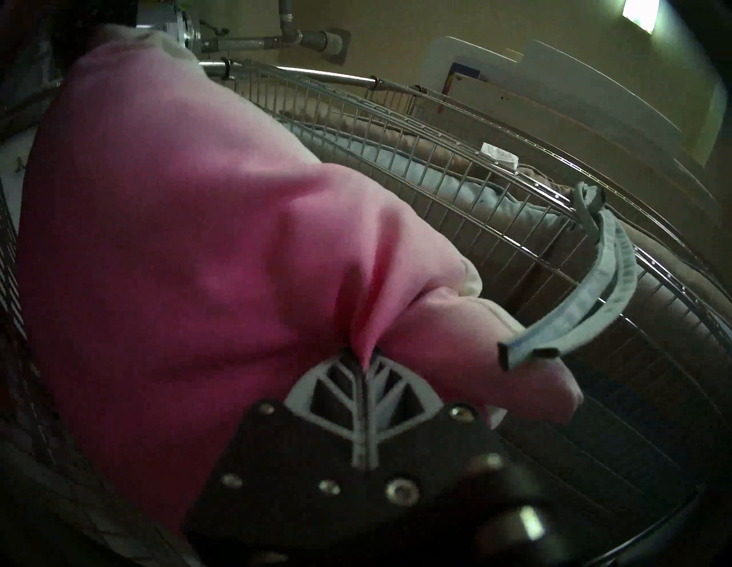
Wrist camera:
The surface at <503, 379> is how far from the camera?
0.098 metres
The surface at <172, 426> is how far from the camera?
0.097 metres
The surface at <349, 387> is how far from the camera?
0.090 metres
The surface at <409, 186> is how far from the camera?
0.299 metres
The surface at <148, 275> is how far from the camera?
0.093 metres
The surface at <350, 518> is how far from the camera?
0.046 metres
